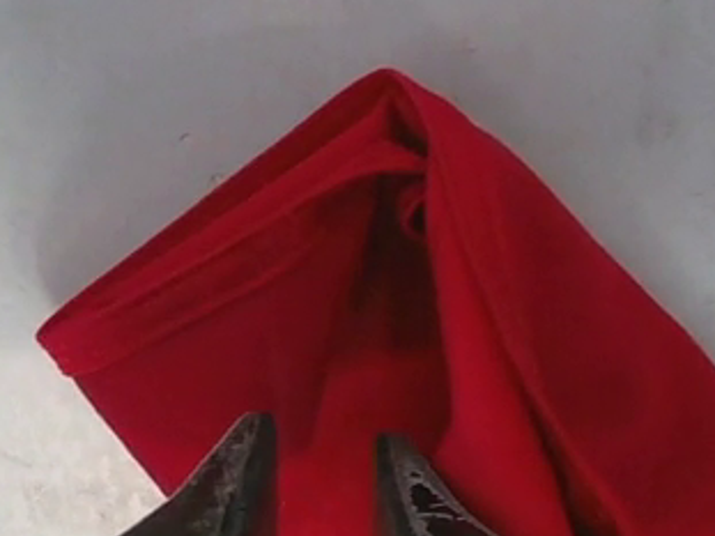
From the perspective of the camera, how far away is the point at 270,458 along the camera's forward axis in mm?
136

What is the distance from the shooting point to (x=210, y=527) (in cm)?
10.1

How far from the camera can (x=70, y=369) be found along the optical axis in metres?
0.170

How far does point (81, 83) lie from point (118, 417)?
5.7 cm

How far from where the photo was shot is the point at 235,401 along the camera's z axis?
172 mm

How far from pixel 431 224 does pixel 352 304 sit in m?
0.021

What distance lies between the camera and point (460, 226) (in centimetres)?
15.8

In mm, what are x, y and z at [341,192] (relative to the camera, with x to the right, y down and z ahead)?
(-3, -12, 164)

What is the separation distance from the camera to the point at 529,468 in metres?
0.164

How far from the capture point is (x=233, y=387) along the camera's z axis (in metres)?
0.172

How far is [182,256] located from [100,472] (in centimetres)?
4.6

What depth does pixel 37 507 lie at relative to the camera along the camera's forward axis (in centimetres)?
18.0

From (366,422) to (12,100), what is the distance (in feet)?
0.263

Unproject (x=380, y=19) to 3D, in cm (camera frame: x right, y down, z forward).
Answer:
(0.3, -3.9, 16.0)

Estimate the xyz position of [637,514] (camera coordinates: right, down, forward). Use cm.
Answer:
(5.0, 4.4, 17.5)

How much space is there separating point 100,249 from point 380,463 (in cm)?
6.6

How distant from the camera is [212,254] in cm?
16.4

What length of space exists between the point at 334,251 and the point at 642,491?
70 millimetres
